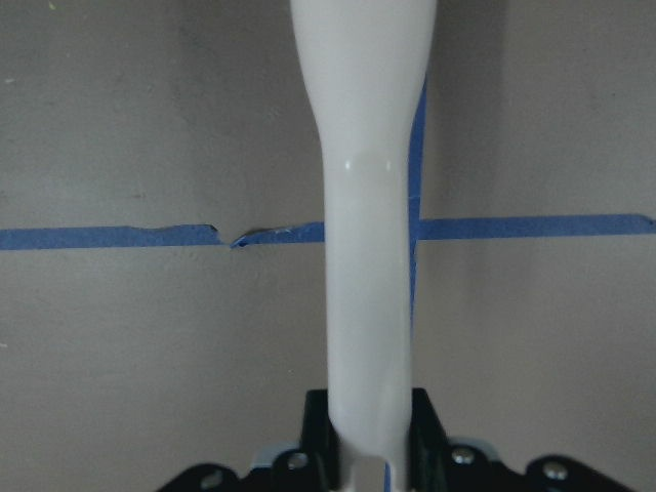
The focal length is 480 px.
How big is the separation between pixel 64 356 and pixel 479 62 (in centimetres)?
23.2

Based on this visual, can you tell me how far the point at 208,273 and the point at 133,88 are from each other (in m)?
0.08

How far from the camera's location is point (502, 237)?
0.21 m

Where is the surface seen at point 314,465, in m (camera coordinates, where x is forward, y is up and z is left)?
(0.111, -0.051, 0.004)

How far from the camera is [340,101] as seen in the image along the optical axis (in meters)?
0.13

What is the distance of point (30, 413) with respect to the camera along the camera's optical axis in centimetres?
25.1

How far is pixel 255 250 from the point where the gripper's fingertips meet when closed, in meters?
0.09

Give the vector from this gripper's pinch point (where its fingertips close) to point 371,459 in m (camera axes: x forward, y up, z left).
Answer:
(-0.020, -0.005, 0.000)

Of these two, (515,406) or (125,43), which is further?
(515,406)

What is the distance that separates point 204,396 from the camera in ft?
0.81

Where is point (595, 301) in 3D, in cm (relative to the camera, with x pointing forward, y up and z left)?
(22.5, -2.6, -12.6)

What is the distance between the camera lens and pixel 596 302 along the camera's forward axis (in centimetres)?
22.5

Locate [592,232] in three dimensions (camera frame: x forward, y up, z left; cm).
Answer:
(21.0, 0.7, -11.7)

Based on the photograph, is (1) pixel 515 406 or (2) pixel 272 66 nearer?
(2) pixel 272 66

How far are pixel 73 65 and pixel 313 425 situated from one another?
15.8cm

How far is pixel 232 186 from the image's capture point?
20.0 centimetres

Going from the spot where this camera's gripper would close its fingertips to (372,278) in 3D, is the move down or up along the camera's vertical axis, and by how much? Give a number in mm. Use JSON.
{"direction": "up", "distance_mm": 49}

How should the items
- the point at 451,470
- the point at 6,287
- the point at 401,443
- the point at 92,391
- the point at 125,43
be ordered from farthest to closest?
the point at 92,391, the point at 6,287, the point at 125,43, the point at 401,443, the point at 451,470

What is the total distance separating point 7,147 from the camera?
192mm

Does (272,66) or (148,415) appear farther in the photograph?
(148,415)

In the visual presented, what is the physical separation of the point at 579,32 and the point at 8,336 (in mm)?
283

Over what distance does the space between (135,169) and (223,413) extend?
134 millimetres

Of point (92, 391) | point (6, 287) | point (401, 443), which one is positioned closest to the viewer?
point (401, 443)

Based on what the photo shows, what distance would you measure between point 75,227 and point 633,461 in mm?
320

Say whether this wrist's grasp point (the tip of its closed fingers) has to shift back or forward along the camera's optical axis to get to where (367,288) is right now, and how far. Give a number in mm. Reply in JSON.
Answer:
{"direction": "back", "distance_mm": 23}

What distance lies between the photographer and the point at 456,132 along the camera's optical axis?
7.51 inches

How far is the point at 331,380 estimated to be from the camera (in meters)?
0.14
